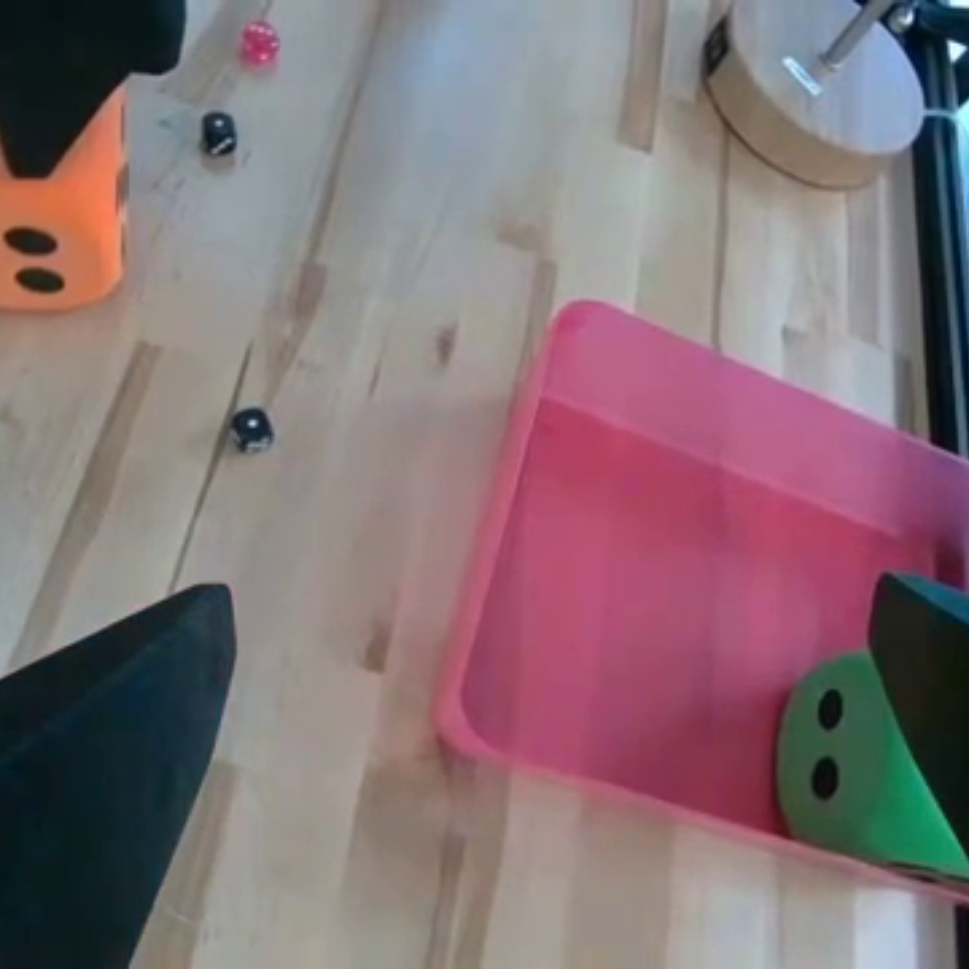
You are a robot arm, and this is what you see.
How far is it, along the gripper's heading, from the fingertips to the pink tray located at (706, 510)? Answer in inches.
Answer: 11.7 in
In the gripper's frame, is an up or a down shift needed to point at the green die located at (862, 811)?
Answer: Down
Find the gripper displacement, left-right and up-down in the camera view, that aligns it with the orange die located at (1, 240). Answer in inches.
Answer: Left 7.3 in / up 1.0 in
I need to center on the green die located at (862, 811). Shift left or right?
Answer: Right
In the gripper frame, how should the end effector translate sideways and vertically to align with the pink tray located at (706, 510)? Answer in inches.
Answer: Right 3.6 in / down 4.2 in
